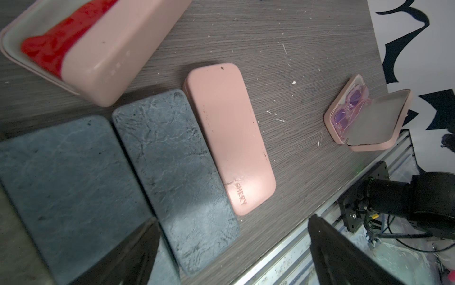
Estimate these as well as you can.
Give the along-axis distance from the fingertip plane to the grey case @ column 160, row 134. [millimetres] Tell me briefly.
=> Approx. 66 millimeters.
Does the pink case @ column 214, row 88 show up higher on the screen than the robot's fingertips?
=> Yes.
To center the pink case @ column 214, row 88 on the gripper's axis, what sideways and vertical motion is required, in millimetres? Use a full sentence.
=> Move the gripper 18 millimeters to the left and 55 millimeters up.
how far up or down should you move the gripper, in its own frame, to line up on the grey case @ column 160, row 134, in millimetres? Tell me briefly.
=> The gripper should go 27 millimeters up.
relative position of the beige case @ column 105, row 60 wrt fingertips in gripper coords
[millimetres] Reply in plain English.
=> 72 millimeters to the left, 84 millimeters up and 38 millimeters forward from the fingertips.
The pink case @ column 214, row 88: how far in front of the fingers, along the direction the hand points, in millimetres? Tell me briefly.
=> About 116 millimeters.
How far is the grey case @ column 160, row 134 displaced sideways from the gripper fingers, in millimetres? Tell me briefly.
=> Probably 63 millimeters to the left.
